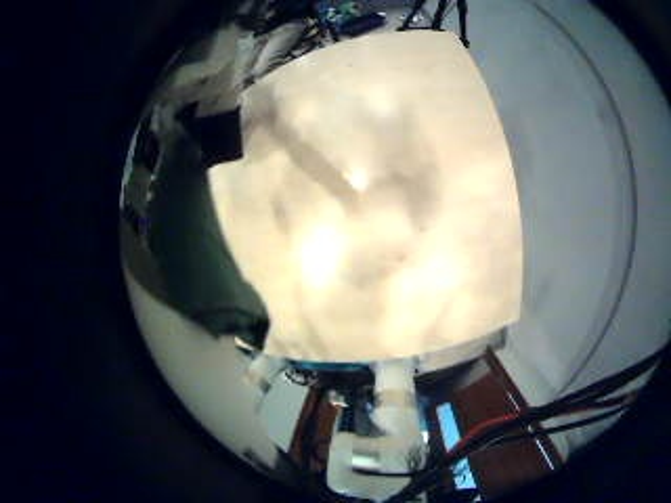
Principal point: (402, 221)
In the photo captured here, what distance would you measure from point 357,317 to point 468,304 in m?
0.23

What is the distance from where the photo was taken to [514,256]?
284mm

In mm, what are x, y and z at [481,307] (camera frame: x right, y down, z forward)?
(167, 183, 290)

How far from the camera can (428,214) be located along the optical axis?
0.921 feet

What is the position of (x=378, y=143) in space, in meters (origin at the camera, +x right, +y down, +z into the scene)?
(-0.046, -0.145, 0.272)

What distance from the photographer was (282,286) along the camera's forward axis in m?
0.29

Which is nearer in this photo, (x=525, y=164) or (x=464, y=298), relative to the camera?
(x=464, y=298)

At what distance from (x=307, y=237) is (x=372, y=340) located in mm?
264

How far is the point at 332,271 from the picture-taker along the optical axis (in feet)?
0.94

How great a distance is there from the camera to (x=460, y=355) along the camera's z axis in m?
1.11

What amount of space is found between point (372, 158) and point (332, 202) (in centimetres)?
11.1

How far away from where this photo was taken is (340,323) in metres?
0.29

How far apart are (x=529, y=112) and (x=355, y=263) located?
90.0cm

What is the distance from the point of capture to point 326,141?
0.27 metres

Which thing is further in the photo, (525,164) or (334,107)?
(525,164)

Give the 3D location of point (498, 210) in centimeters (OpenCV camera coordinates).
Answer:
(18.4, -2.1, 27.8)

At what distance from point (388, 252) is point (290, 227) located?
0.698 feet

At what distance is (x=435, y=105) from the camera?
0.873 feet

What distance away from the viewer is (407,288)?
28.8 cm

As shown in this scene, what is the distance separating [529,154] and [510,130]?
15.1 centimetres
